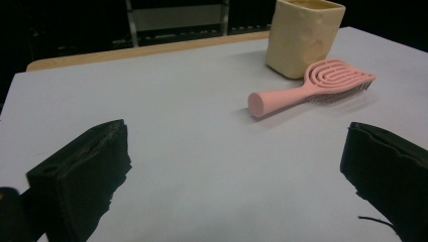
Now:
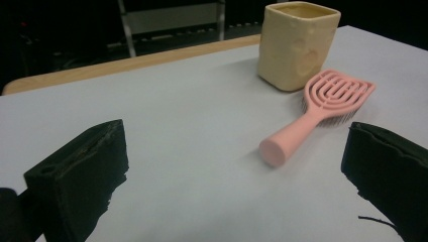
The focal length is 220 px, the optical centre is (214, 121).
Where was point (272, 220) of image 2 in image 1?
[282, 180]
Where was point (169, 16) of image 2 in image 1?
[174, 15]
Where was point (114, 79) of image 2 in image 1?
[131, 62]
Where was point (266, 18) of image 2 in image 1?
[277, 10]
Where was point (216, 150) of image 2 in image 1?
[230, 124]
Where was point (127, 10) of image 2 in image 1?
[134, 7]
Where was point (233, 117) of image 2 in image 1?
[244, 98]
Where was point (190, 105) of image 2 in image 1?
[203, 86]
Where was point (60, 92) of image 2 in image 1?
[80, 71]
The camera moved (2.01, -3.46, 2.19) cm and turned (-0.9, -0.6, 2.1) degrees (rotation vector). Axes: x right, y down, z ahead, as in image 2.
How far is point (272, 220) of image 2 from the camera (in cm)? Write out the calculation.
Match in image 1: (282, 180)
Lens distortion: small
Corrected for the turn = (282, 180) rotated by (0.9, 0.6, -2.1) degrees = (286, 174)
Shift in y = 174 - 220 = -46 px
Pixels from centre = 174 - 121 = 53 px
Depth = (focal length * move down - pixels from centre * move ahead) / shift = (220 * (-3.46) - 53 * 2.19) / (-46) = (-761.2 - 116.07) / (-46) = -877.27 / (-46) = 19.1 cm
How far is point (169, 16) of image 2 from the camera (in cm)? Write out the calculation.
Match in image 1: (174, 15)
Lens distortion: small
Corrected for the turn = (174, 15) rotated by (0.9, 0.6, -2.1) degrees = (172, 12)
Shift in y = 12 - 16 = -4 px, too small to triangulate
Depth by eye ≈ 167.4 cm
